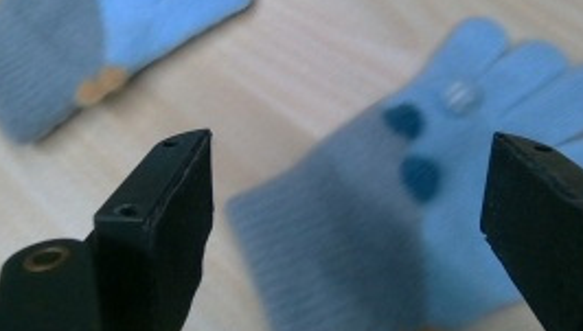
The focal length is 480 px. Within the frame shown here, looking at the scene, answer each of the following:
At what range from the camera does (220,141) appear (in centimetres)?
17.2

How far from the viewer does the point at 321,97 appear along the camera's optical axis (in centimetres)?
17.1

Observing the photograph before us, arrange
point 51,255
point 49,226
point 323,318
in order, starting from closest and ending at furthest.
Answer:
point 51,255 → point 323,318 → point 49,226

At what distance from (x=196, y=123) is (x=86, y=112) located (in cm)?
4.4

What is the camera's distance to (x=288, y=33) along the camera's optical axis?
18.0cm

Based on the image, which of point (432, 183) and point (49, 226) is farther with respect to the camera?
point (49, 226)

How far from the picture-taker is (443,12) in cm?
17.4

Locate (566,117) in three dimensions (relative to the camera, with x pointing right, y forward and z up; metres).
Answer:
(0.092, 0.156, 0.016)

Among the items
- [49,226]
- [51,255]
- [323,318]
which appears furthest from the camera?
[49,226]

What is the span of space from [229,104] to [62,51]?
65 mm

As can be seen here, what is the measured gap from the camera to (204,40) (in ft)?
0.60

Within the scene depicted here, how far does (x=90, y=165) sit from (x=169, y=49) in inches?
2.03

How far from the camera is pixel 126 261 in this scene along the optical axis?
2.70 inches

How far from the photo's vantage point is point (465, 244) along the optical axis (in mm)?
140

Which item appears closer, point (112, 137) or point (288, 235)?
point (288, 235)

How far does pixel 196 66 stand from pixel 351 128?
0.07 m

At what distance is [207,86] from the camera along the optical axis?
178 millimetres

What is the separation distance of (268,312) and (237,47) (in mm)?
97

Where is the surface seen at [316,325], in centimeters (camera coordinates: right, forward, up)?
(0.7, 13.9, -4.5)

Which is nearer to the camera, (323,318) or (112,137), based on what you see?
(323,318)

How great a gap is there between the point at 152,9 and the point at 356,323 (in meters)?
0.13

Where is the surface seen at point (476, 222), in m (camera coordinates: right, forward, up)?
(0.054, 0.141, -0.017)

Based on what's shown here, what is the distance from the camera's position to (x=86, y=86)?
17.0cm
